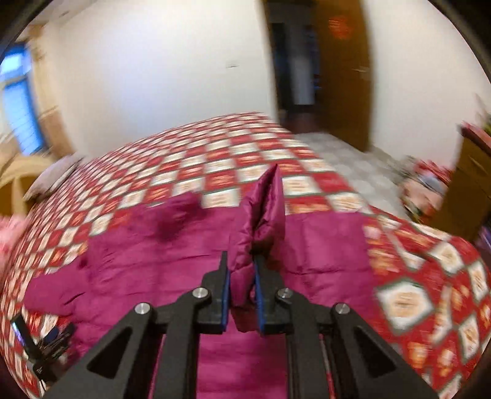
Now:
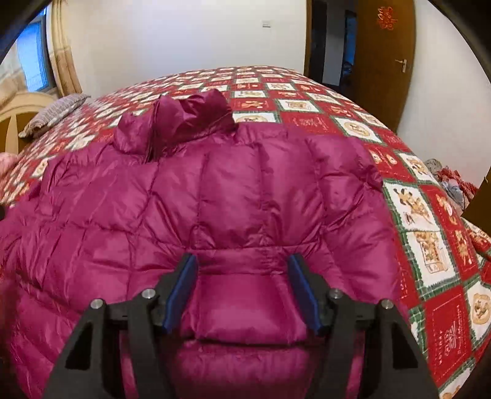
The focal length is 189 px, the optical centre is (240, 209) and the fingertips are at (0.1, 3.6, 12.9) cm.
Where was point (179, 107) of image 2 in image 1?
[174, 211]
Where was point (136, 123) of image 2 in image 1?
[147, 215]
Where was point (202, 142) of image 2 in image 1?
[191, 229]
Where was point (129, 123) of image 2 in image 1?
[142, 215]
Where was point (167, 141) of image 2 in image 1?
[171, 230]
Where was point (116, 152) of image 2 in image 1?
[139, 236]
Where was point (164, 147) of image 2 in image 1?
[171, 233]
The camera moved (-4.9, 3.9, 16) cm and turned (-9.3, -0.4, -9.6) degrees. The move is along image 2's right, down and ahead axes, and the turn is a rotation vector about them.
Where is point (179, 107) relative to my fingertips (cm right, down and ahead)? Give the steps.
Match in image 1: (174, 211)
Lens distortion: too large to triangulate
Estimated depth: about 17.9 cm
Right of the camera: about -6.7 cm
Down from the camera: about -11.3 cm
From the fingertips = (right, down, depth) - fingertips = (-6.7, -11.3, 17.9) - (0.1, 3.6, 12.9) = (-6.8, -14.9, 5.0) cm
Between the fingers? no
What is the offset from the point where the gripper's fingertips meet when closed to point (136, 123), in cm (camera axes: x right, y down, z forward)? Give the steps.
Match in image 1: (147, 215)
Lens distortion: too large to triangulate
Estimated depth: about 21.5 cm
Right of the camera: about -14.5 cm
Down from the camera: about -12.1 cm
From the fingertips = (right, down, depth) - fingertips = (-14.5, -12.1, 21.5) - (0.1, 3.6, 12.9) = (-14.6, -15.7, 8.6) cm
Between the fingers? no
